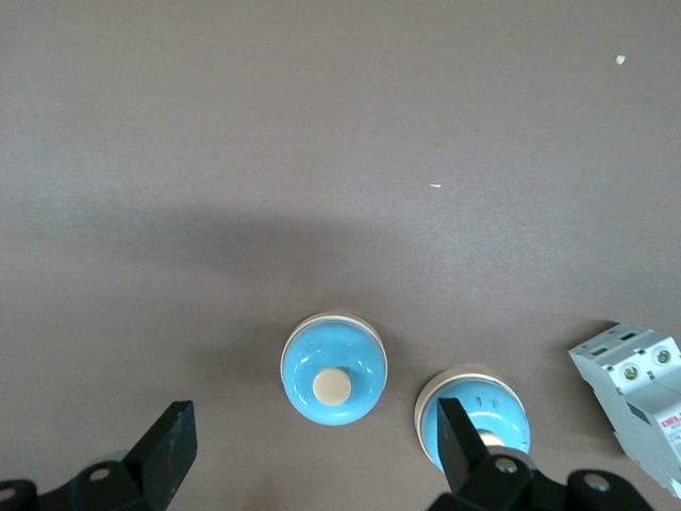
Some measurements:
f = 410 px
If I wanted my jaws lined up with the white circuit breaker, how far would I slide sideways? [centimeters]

15.4 cm right

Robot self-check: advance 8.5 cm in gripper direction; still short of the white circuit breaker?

Nope

